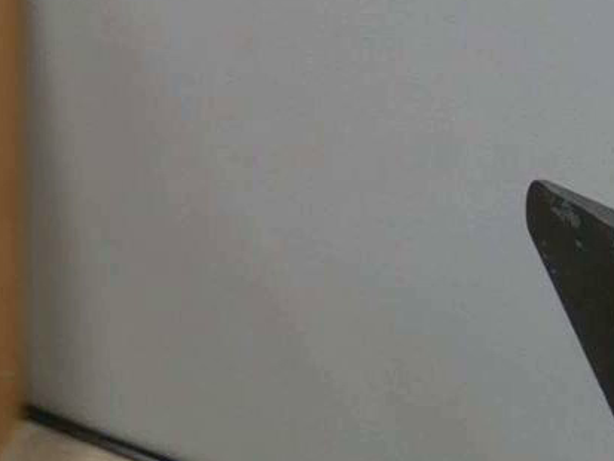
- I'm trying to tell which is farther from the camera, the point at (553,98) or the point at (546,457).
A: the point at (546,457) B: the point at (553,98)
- A
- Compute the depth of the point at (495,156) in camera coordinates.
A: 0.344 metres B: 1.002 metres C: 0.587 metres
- C
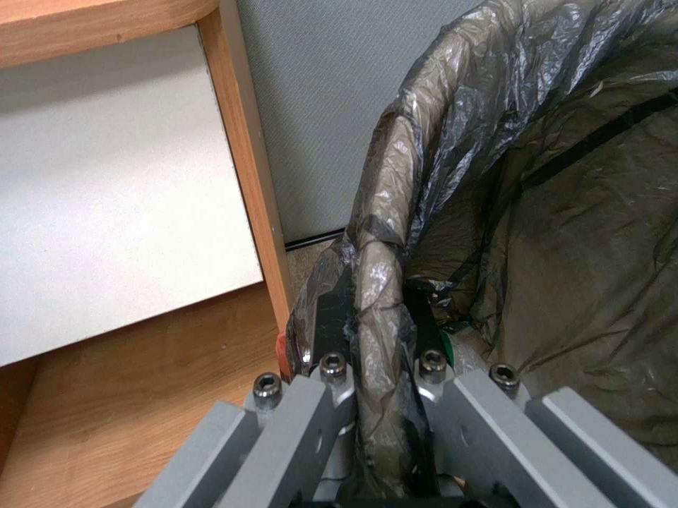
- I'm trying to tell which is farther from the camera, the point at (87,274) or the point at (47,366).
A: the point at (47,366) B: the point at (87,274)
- A
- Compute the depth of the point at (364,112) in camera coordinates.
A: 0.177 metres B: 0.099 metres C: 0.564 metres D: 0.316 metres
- C
